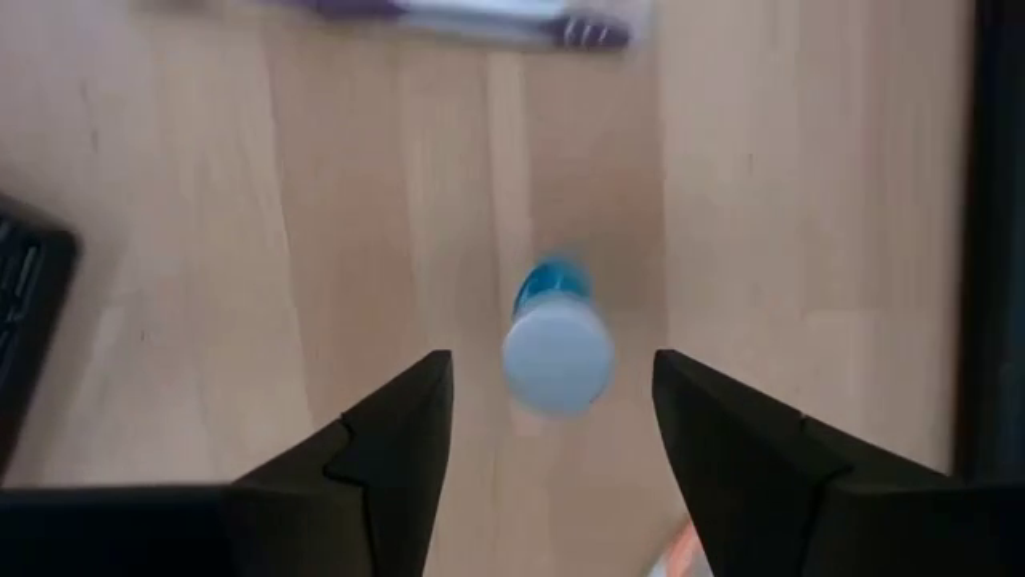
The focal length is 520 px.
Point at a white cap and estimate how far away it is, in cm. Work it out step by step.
Pixel: (556, 350)
Opposite edges: (558, 295), (558, 412)
Size in the image = 412 - 295 = 117 px
Real size ~ 2.4 cm
Distance from the camera = focal length * real size / size in the image = 520 * 2.4 / 117 = 10.7 cm
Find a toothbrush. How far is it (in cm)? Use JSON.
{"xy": [506, 24], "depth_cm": 17.6}
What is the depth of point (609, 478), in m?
0.198
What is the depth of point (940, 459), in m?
0.185
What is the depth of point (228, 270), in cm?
20.2
